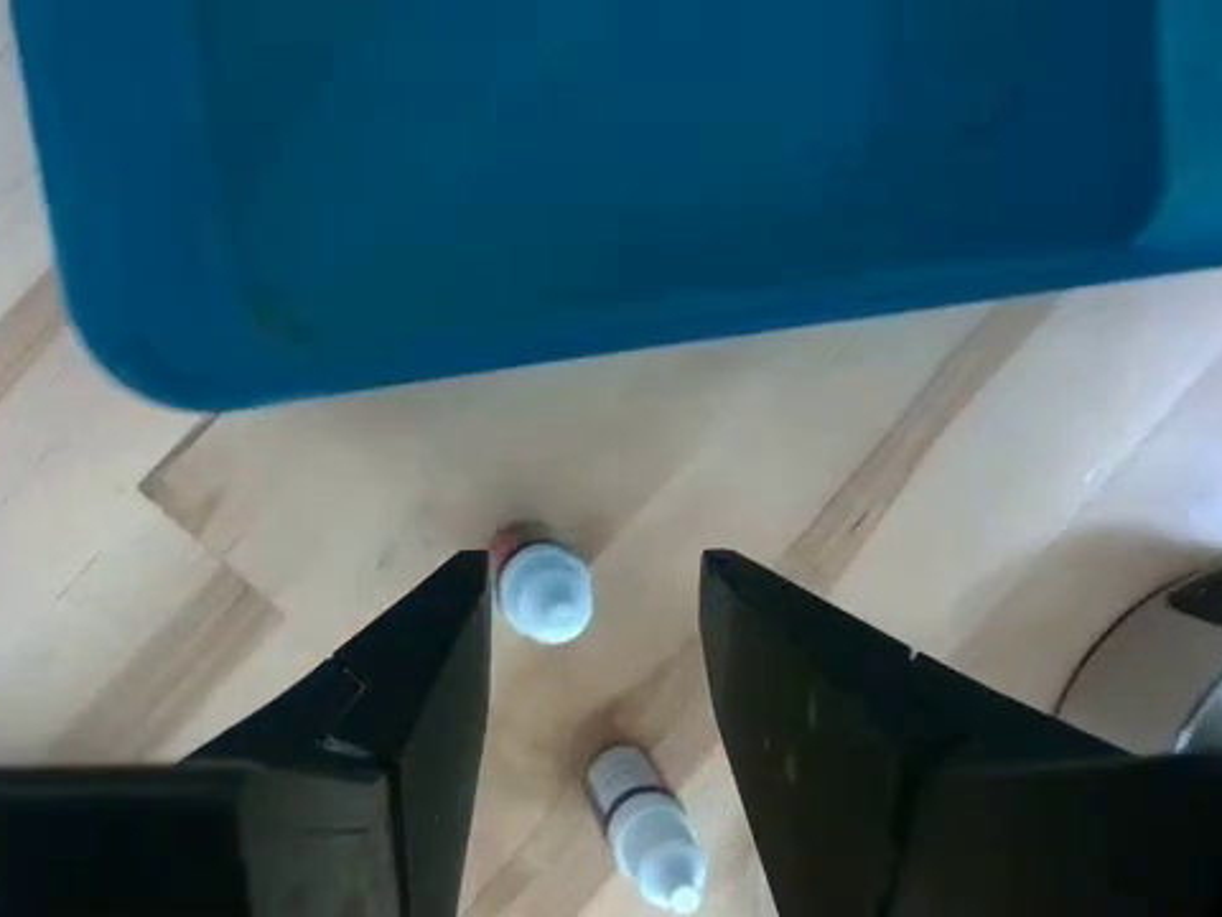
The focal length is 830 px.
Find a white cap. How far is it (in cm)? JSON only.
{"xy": [546, 584], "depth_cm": 15.3}
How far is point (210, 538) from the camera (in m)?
0.184
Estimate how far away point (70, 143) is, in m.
0.112
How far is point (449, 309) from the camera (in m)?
0.187
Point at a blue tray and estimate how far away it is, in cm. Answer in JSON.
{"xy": [388, 189], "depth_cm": 18.2}
